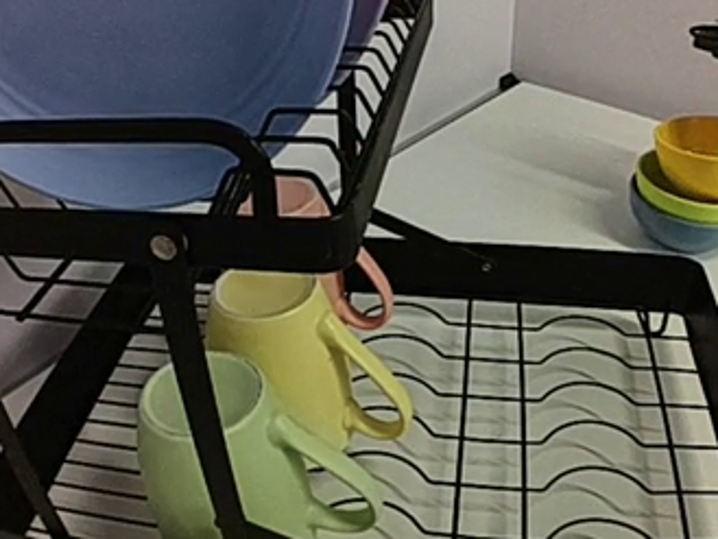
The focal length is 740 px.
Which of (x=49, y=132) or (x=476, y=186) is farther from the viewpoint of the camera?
(x=476, y=186)

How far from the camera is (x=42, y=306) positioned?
54.2 centimetres

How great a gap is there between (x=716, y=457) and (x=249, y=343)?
29.6cm

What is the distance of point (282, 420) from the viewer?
322mm

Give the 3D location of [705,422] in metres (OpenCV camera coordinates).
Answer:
(0.227, 0.102, 0.448)

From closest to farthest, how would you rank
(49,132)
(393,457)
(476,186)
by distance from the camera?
(49,132) < (393,457) < (476,186)

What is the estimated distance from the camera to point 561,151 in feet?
2.59

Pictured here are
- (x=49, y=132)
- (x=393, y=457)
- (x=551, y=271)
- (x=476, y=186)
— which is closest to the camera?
(x=49, y=132)

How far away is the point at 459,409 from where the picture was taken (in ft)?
1.52

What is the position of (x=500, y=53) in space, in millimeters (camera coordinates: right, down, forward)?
(187, -290, 956)

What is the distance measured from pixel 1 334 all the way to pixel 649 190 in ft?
1.76

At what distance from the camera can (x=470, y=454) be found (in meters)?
0.43

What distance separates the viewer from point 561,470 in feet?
1.38

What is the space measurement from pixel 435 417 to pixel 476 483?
60 millimetres

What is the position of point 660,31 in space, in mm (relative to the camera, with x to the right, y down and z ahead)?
(364, -292, 825)

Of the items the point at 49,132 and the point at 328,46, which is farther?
the point at 328,46

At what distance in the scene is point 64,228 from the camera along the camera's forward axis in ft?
0.71

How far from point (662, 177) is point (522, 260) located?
17.9 centimetres

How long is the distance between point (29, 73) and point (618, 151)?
2.175ft

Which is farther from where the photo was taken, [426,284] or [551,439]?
[426,284]

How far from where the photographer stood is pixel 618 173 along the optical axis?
74.2 centimetres

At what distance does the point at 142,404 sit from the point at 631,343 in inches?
13.76

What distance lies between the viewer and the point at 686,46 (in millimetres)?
814
